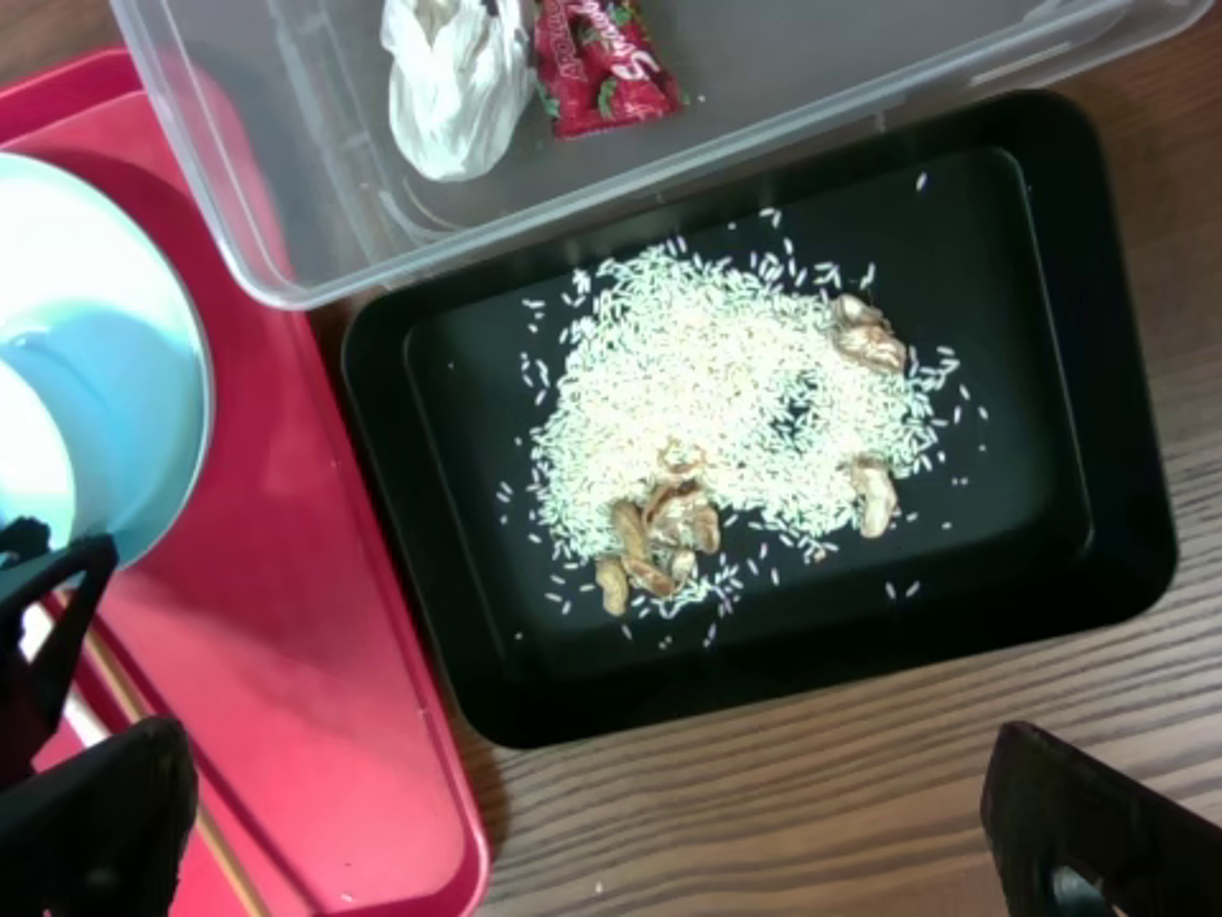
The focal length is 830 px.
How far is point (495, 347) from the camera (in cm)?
33.7
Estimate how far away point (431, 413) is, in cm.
34.7
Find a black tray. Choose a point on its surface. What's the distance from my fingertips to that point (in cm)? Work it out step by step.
Where the fingertips would meet: pixel (585, 760), depth ≈ 9.5 cm
Black tray: pixel (989, 243), depth ≈ 30.6 cm
Ahead = object depth - fingertip depth = 30.6 - 9.5 = 21.1 cm
Right of the fingertips ≈ 15.0 cm
Down from the fingertips ≈ -11.4 cm
Straight-line distance = sqrt(ahead^2 + right^2 + down^2) = sqrt(21.1^2 + 15.0^2 + (-11.4)^2) = 28.3 cm
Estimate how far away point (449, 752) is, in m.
0.364
